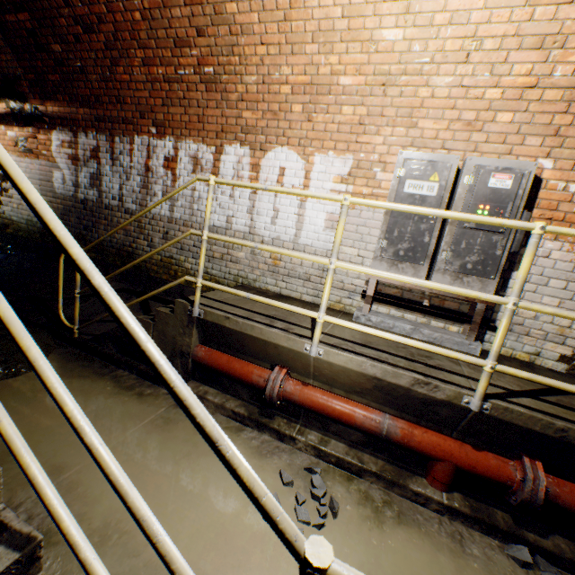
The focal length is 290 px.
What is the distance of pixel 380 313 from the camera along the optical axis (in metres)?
3.54

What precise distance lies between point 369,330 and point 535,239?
122cm

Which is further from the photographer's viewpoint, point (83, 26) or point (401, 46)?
point (83, 26)

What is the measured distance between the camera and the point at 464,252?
293 cm

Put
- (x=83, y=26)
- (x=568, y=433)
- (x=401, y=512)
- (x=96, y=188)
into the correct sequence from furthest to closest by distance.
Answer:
(x=96, y=188)
(x=83, y=26)
(x=401, y=512)
(x=568, y=433)

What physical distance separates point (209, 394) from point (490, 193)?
3404mm

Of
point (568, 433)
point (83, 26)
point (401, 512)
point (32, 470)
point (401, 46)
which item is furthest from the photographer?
point (83, 26)

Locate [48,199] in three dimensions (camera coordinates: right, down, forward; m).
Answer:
(-4.66, -1.70, 5.59)

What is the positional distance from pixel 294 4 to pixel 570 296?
4.09 metres

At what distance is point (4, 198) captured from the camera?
6.05 metres

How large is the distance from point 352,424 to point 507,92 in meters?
3.39

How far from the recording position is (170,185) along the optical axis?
4.50 m

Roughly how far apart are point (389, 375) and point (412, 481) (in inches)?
34.8

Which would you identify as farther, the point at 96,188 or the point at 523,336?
the point at 96,188

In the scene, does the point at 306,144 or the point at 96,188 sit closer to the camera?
the point at 306,144

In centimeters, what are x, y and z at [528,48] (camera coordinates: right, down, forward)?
(211, -209, 252)

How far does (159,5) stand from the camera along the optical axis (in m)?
3.44

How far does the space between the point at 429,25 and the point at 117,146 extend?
463 centimetres

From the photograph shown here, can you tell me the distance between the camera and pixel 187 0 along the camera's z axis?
3.29m

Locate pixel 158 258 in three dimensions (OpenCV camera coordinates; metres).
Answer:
(-2.15, -0.49, 4.79)

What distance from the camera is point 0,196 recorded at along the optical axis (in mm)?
6074

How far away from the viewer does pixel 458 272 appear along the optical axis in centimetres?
296

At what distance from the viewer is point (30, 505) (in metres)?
1.76
